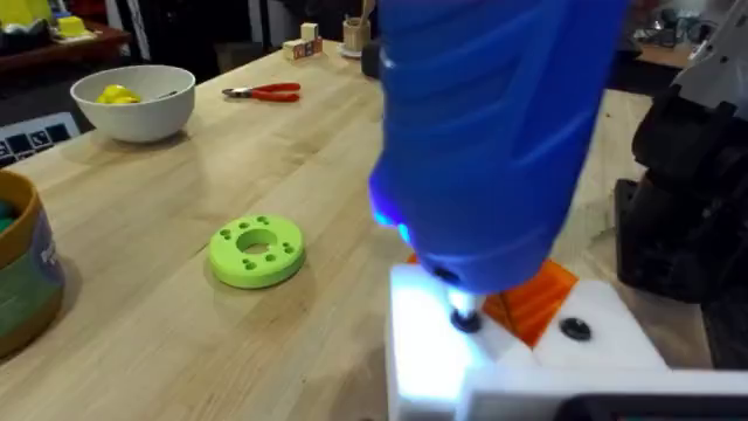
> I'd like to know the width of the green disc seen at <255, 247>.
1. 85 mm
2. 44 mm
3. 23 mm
1
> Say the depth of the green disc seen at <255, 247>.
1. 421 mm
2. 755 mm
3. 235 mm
1
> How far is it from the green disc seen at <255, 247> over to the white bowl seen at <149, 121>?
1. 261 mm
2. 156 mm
1
